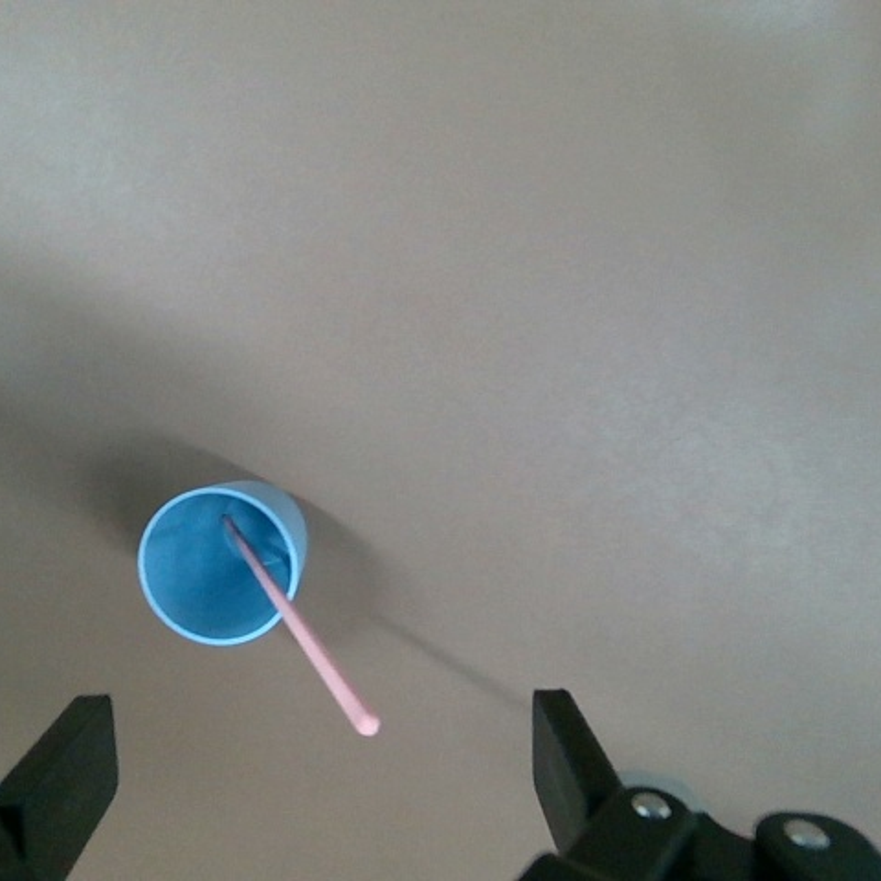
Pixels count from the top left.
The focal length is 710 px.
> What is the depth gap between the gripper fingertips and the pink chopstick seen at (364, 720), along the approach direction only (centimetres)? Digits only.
9.0
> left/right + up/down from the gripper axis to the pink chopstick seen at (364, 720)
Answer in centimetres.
right 0.8, down 5.3
